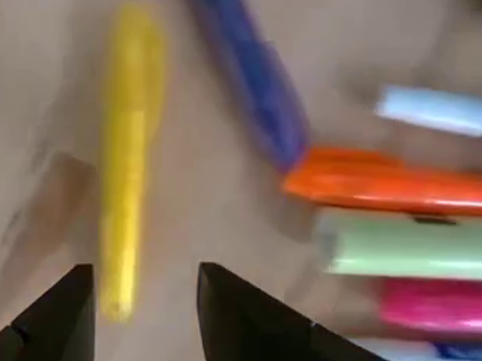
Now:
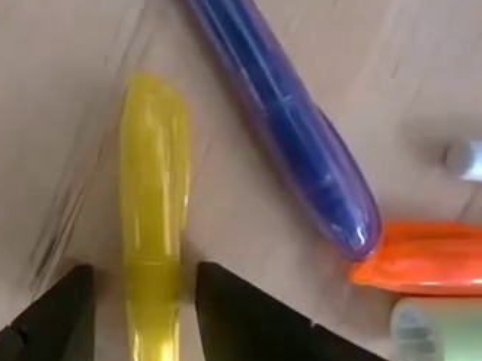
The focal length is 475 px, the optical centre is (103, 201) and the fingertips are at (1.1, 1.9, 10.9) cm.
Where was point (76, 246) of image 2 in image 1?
[66, 143]
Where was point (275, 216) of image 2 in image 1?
[229, 132]
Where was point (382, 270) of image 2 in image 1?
[305, 182]
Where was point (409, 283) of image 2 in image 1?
[326, 195]
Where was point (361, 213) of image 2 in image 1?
[292, 135]
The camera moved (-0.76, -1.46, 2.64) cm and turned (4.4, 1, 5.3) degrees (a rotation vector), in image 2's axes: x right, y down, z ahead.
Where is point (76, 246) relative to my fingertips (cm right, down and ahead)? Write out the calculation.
Same point in image 1: (66, 143)
Lens distortion: small
Without the rotation = (66, 143) rotated by (-4.4, -1, -5.3) degrees = (54, 184)
Shift in y = 184 - 246 = -62 px
Pixels from centre = 184 - 201 = -17 px
Depth = (focal length * move down - pixels from centre * move ahead) / shift = (475 * (-1.46) - (-17) * 2.64) / (-62) = (-693.5 - (-44.88)) / (-62) = -648.62 / (-62) = 10.5 cm
Right of the camera = (x - centre x) * depth / focal length = (76 - 103) * 10.5 / 475 = -0.6 cm
Down from the camera = (y - centre y) * depth / focal length = (246 - 201) * 10.5 / 475 = 1.0 cm
Offset = (right, down, depth) - fingertips = (-0.6, 1.0, 10.5) - (1.1, 1.9, 10.9) = (-1.7, -0.9, -0.4) cm
Is that point where the fingertips would close? yes
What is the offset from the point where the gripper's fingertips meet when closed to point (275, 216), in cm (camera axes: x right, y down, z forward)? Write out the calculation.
Same point in image 1: (229, 132)
Lens distortion: small
Without the rotation = (229, 132) rotated by (-4.4, -1, -5.3) degrees = (214, 158)
Shift in x = 214 - 275 = -61 px
Pixels from centre = 214 - 103 = 111 px
Depth = (focal length * move right - pixels from centre * move ahead) / shift = (475 * (-0.76) - 111 * 2.64) / (-61) = (-361 - 293.04) / (-61) = -654.04 / (-61) = 10.7 cm
Right of the camera = (x - centre x) * depth / focal length = (275 - 103) * 10.7 / 475 = 3.9 cm
Down from the camera = (y - centre y) * depth / focal length = (216 - 201) * 10.7 / 475 = 0.3 cm
Offset = (right, down, depth) - fingertips = (3.9, 0.3, 10.7) - (1.1, 1.9, 10.9) = (2.8, -1.6, -0.2) cm
Is that point where the fingertips would close? maybe
